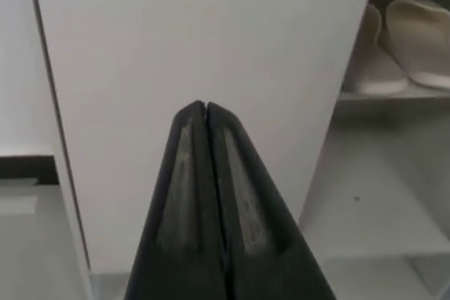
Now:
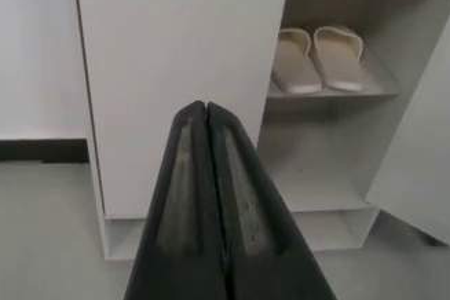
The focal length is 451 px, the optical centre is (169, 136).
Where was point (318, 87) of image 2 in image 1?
[402, 85]
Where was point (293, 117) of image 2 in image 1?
[344, 128]
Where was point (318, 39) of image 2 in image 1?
[391, 17]
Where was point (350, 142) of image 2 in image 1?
[423, 159]
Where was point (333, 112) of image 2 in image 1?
[393, 118]
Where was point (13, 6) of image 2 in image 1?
out of view
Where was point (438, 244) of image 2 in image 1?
out of view
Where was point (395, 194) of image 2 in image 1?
out of view
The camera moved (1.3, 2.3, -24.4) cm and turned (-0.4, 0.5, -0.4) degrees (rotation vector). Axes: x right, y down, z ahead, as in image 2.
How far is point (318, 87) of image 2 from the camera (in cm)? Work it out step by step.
Same point in image 1: (402, 85)
Lens distortion: small
With the camera's turn undone = (402, 85) rotated by (0.4, -0.5, 0.4) degrees = (398, 84)
Shift in x = 398 - 318 = 80 px
Pixels from centre = 398 - 169 = 229 px
Depth = (focal length · move right - pixels from centre · move ahead) / shift = (451 · 1.3 - 229 · (-24.4)) / 80 = (586.3 - (-5587.6)) / 80 = 6173.9 / 80 = 77.2 cm
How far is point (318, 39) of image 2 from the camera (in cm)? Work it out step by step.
Same point in image 1: (391, 17)
Lens distortion: small
With the camera's turn undone = (391, 17) rotated by (0.4, -0.5, 0.4) degrees = (387, 16)
Shift in x = 387 - 318 = 69 px
Pixels from centre = 387 - 169 = 218 px
Depth = (focal length · move right - pixels from centre · move ahead) / shift = (451 · 1.3 - 218 · (-24.4)) / 69 = (586.3 - (-5319.2)) / 69 = 5905.5 / 69 = 85.6 cm
